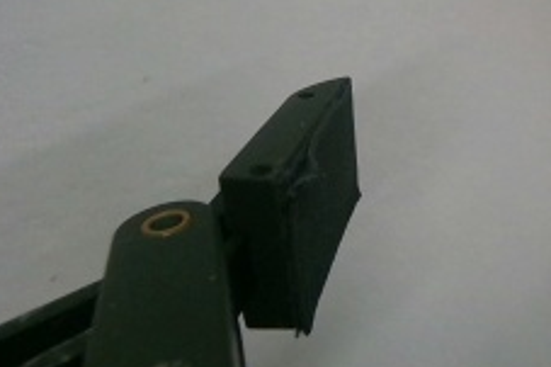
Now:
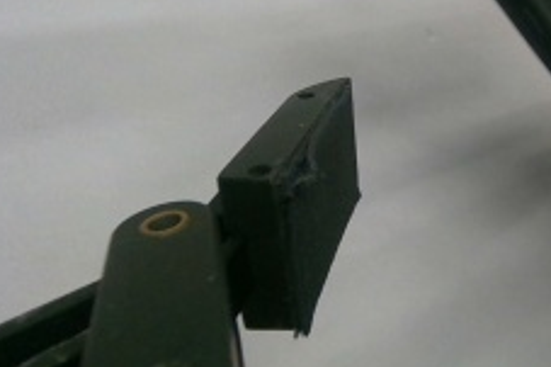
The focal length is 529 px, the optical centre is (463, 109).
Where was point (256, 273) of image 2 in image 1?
on the gripper
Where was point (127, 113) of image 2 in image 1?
out of view
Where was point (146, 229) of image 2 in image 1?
on the gripper
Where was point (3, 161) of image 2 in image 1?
out of view
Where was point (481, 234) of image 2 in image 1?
out of view
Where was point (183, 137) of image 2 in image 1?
out of view
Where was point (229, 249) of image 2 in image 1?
on the gripper
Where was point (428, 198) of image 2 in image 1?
out of view
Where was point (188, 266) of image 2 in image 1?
on the gripper
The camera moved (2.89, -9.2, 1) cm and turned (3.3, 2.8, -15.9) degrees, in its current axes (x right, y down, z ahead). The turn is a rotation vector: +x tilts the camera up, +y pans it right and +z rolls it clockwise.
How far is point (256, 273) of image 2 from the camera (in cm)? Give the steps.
Same point in image 1: it moves with the camera, so can't triangulate
Depth ≈ 7.2 cm
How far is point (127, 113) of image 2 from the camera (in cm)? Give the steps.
Same point in image 1: out of view, so can't triangulate
Depth ≈ 16.8 cm
